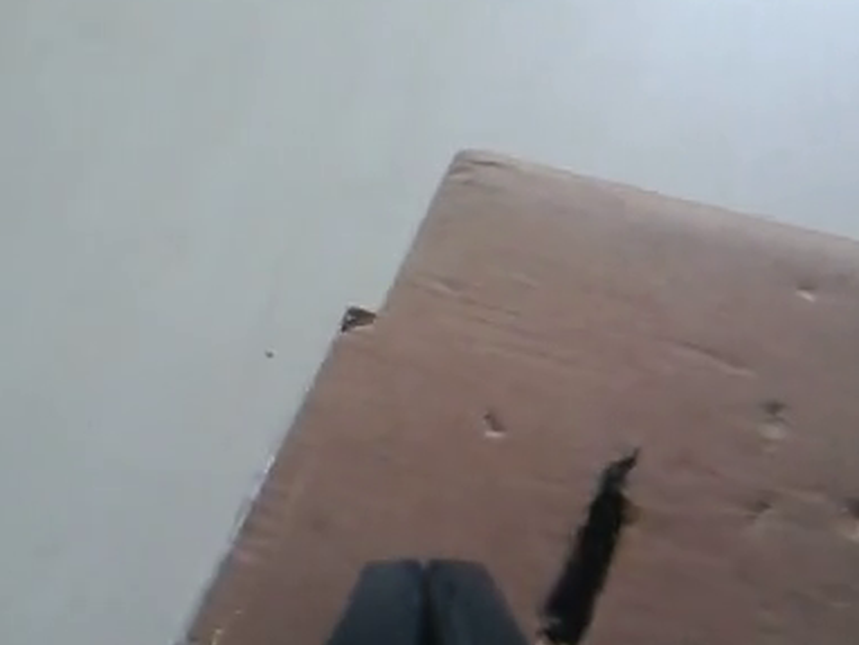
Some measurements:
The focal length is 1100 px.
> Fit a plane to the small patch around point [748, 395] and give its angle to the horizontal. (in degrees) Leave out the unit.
1
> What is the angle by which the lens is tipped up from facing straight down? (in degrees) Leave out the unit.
30
